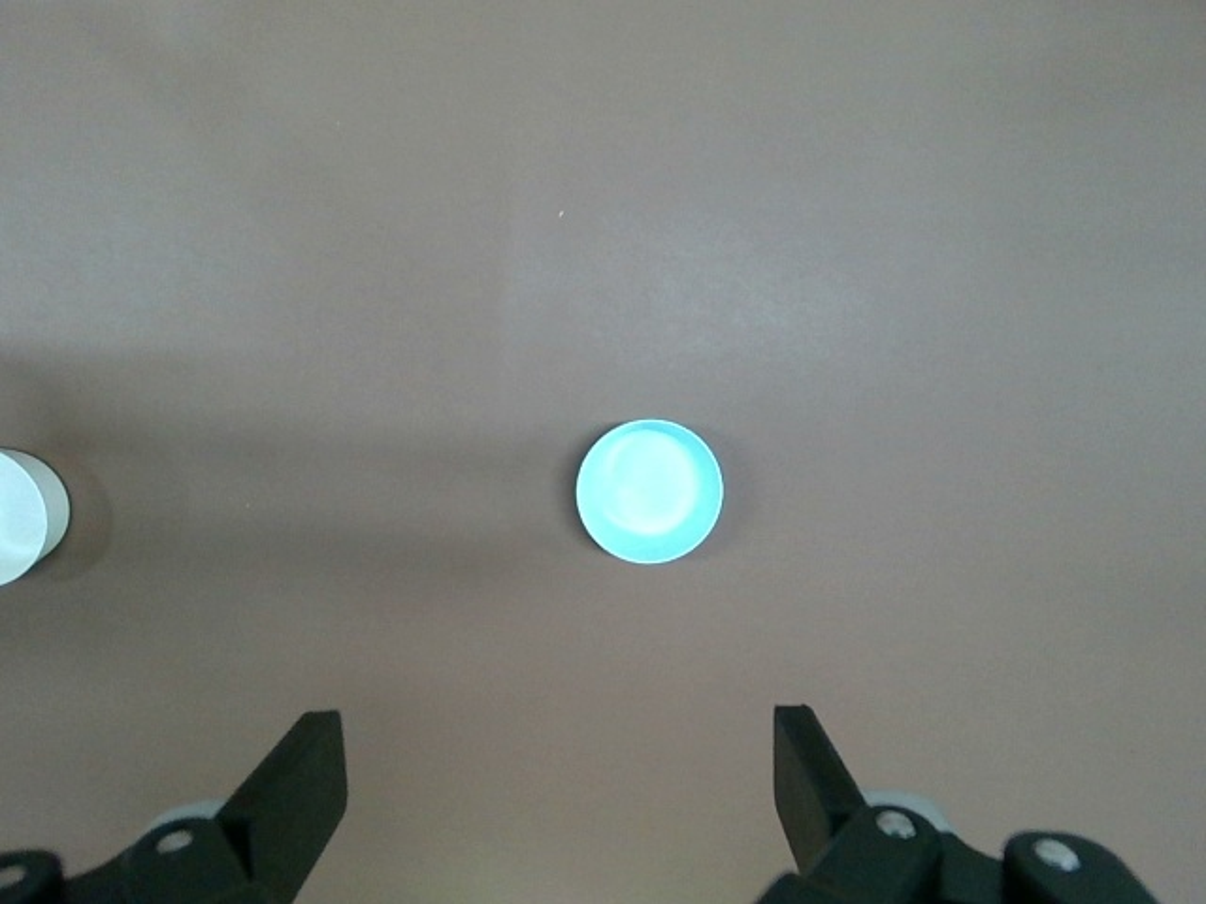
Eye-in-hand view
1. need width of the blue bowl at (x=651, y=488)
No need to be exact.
0.13 m
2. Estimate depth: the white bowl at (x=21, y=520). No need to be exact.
0.58 m
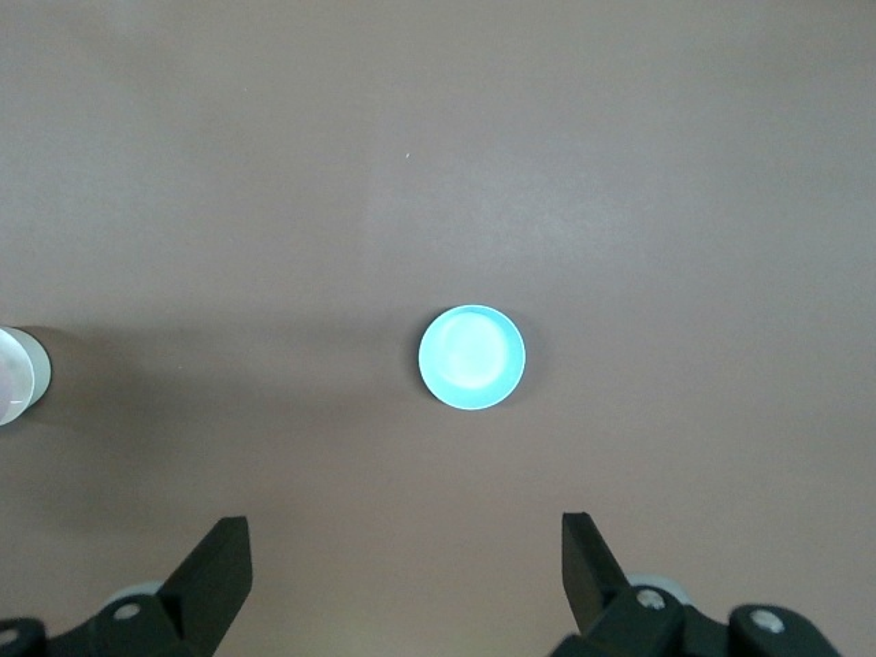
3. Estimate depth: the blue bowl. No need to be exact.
0.63 m
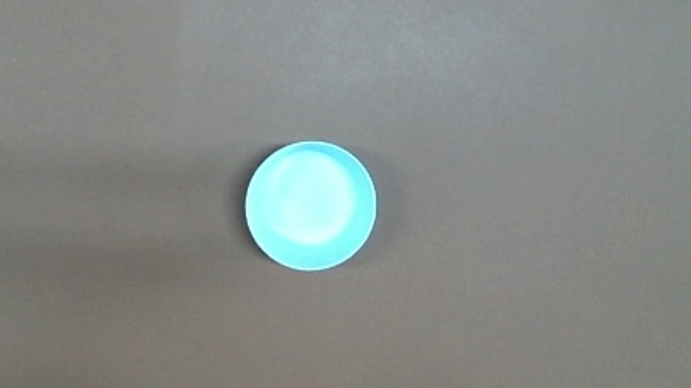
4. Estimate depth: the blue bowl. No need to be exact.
0.62 m
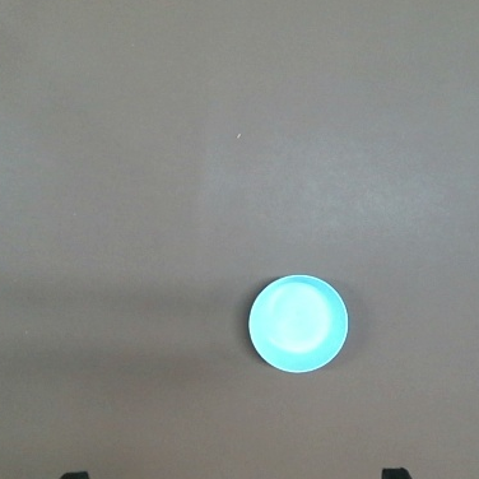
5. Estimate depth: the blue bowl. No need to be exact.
0.63 m
